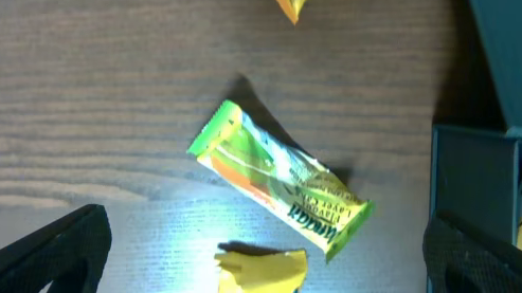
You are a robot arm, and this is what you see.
**Question:** Would a line sliding down from the top of the photo reach the yellow packet at (272,273) before the green packet at (276,175)?
A: no
B: yes
**Answer:** A

**Question:** Compared with the yellow packet at (272,273), does the green packet at (276,175) have more room between it and the photo's bottom edge?
A: yes
B: no
**Answer:** A

